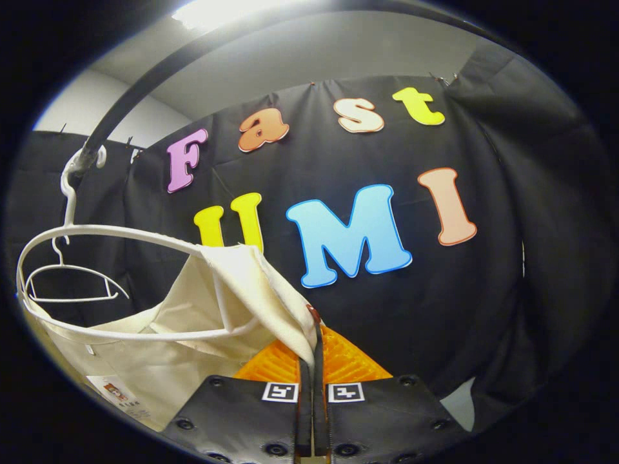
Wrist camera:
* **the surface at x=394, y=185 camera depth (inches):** 24.9
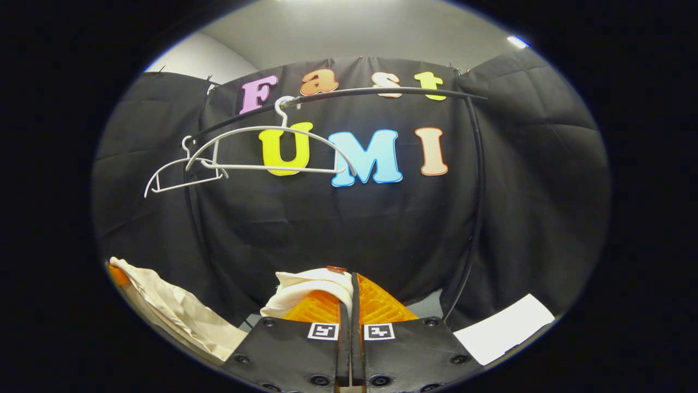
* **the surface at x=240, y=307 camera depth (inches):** 38.9
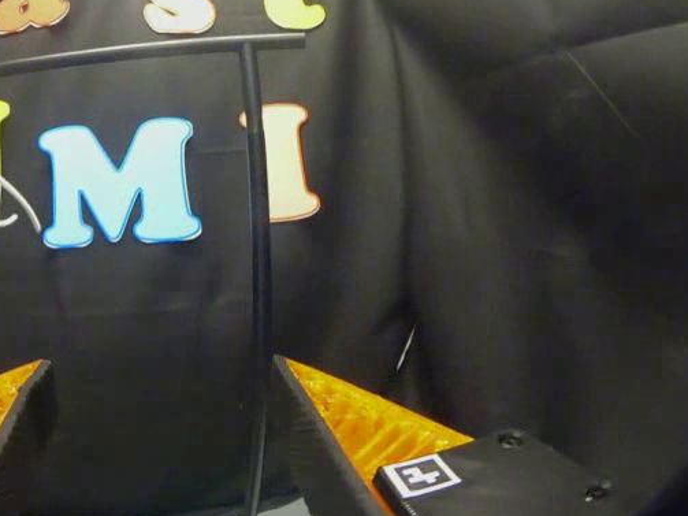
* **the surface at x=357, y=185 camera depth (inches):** 41.9
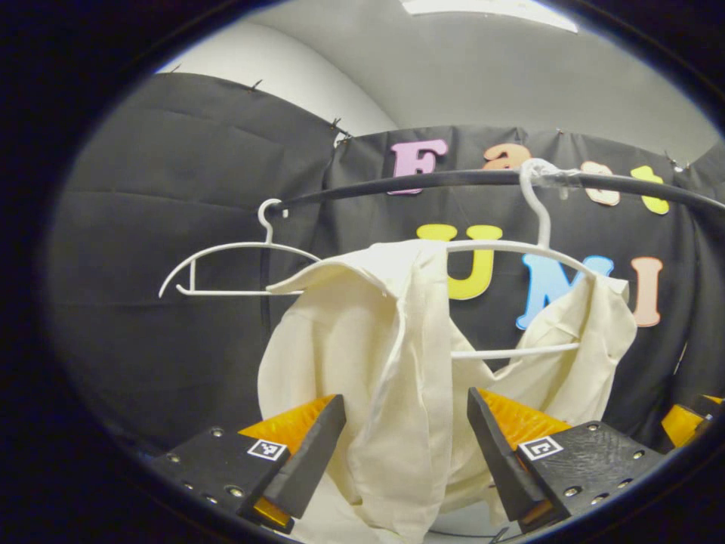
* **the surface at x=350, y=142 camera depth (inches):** 49.4
